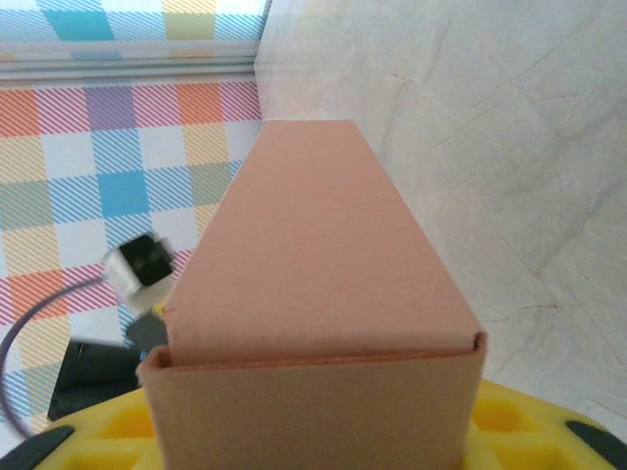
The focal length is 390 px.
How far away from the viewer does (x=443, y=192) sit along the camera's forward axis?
0.867 ft

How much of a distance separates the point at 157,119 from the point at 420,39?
0.665m

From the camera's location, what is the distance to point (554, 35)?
0.562ft

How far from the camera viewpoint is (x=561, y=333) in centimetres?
19.1

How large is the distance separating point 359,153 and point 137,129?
776 mm

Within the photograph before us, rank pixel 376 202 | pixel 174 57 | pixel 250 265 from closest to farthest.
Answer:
1. pixel 250 265
2. pixel 376 202
3. pixel 174 57

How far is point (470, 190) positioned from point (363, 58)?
0.572 feet

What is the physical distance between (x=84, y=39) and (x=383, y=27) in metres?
0.621

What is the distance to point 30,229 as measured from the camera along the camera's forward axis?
71.6cm

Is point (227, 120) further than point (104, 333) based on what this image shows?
Yes

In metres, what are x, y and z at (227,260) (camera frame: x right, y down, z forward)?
(-0.013, 0.004, 0.061)

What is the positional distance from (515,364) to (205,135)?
2.437 feet

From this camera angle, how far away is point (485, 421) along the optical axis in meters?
0.071

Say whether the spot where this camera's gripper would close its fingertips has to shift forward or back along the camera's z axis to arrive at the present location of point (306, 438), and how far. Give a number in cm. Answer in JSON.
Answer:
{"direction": "back", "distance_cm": 4.1}

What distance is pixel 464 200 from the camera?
24.5 centimetres

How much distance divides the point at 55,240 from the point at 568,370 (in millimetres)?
817

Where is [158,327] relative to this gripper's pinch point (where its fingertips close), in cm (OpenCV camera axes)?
(-9.3, 2.0, 14.0)

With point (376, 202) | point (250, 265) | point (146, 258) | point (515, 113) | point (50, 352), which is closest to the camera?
point (250, 265)

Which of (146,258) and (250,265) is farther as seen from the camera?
(146,258)

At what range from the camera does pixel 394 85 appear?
0.303 m

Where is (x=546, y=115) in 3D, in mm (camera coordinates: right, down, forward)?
(112, -58, 181)

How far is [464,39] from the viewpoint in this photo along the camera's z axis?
223mm

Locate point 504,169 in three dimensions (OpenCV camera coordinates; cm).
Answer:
(10.7, -3.7, 21.0)

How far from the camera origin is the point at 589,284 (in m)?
0.173

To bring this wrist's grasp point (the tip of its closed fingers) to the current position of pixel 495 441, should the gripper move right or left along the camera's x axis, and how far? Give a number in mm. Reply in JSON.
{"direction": "right", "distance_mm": 27}

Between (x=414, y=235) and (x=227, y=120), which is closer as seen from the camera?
(x=414, y=235)

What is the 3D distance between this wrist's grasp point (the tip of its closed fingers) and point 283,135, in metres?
0.089
